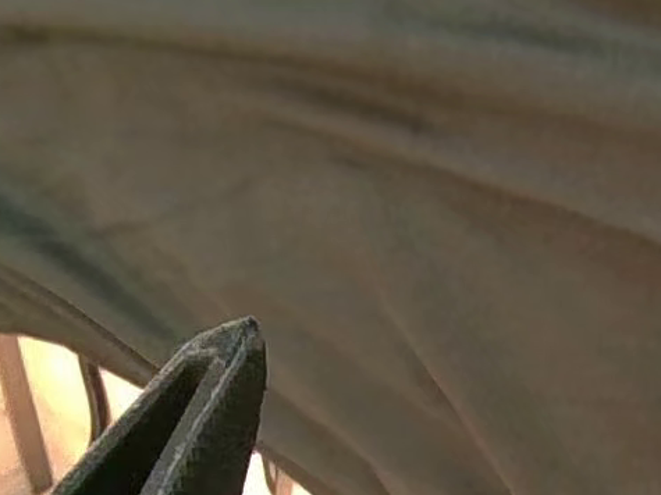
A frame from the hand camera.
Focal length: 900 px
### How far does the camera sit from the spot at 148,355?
26.5 cm

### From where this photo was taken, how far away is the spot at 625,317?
16.5 cm

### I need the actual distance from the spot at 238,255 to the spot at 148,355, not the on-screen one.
5.4 cm

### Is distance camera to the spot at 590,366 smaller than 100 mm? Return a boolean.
False

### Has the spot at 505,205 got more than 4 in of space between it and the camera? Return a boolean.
True

